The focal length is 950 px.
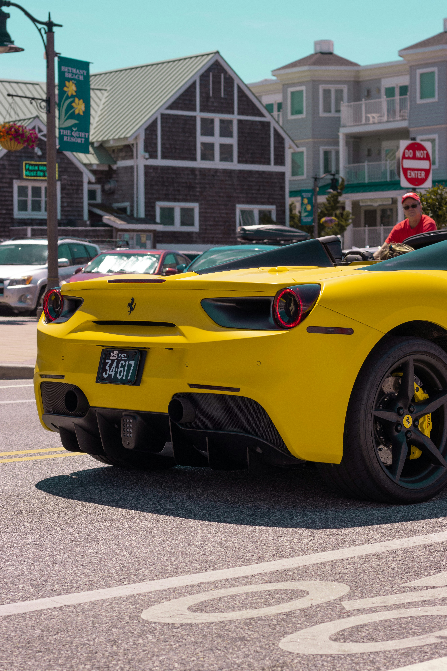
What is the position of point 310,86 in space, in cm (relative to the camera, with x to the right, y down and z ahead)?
(497, -1430, 5438)

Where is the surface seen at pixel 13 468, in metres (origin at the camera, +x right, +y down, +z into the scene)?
(-1.24, 0.78, 5.61)

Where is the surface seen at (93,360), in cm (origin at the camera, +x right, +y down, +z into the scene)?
(-66, 12, 477)

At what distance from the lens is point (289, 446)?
4.23 m

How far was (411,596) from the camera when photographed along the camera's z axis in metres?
3.28

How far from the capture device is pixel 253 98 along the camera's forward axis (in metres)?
44.8

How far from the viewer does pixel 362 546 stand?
389cm

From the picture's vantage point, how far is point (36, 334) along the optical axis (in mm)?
6504

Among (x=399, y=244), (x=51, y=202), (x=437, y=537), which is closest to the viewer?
(x=437, y=537)

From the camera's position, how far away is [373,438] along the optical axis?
14.3 ft

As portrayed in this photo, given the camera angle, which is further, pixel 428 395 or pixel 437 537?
pixel 428 395

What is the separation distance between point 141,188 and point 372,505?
37.8 metres

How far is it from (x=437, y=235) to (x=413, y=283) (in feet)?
4.56

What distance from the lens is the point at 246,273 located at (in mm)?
4746

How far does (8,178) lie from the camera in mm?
38000

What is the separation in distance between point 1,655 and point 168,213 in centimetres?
4011

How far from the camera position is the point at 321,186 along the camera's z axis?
177 feet

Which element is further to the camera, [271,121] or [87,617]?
[271,121]

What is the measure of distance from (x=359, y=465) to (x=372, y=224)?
165ft

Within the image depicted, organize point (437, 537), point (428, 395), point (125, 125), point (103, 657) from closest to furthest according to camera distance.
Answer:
1. point (103, 657)
2. point (437, 537)
3. point (428, 395)
4. point (125, 125)

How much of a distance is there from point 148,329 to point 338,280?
956 millimetres

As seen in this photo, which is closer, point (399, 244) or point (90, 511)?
point (90, 511)

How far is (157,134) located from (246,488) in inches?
1518
